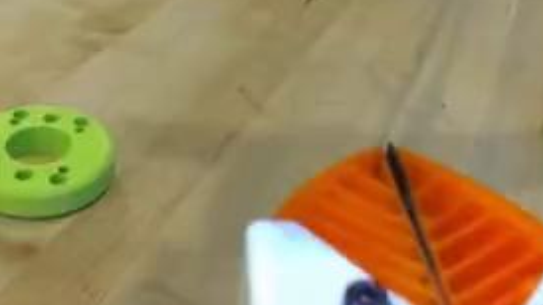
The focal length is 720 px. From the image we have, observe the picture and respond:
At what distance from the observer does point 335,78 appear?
570 mm

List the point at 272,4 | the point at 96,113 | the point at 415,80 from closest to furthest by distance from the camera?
the point at 96,113 < the point at 415,80 < the point at 272,4

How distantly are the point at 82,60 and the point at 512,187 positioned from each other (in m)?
0.32

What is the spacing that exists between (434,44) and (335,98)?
0.14 meters

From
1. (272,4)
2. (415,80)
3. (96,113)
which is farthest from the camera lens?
(272,4)

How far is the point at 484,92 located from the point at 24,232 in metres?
0.37

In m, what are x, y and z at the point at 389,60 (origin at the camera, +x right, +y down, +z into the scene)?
(0.097, -0.077, 0.607)

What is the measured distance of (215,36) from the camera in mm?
600

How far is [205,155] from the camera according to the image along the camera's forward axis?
46.6 cm

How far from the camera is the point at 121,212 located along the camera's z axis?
0.41 metres

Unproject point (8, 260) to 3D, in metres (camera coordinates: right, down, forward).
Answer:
(-0.137, 0.056, 0.369)

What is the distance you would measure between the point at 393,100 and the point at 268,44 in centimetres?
11.5

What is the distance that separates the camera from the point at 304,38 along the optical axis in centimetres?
61.9

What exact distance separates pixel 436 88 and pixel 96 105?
0.877 feet

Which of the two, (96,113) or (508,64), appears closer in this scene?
(96,113)

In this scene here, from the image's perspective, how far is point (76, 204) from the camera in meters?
0.40

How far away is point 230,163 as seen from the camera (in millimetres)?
464

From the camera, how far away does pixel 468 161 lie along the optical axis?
504mm

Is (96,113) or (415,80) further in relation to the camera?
(415,80)

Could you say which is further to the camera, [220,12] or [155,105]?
[220,12]

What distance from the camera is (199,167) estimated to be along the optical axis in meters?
0.46

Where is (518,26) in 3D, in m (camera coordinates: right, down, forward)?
(0.231, -0.119, 0.698)
